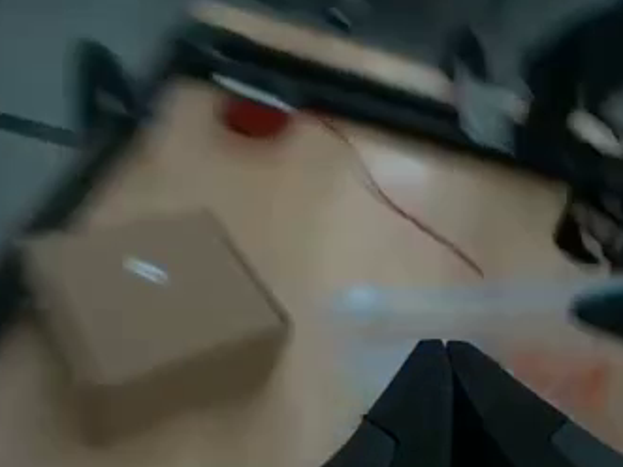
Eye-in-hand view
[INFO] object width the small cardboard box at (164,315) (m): 0.10
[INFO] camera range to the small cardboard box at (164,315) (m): 0.31
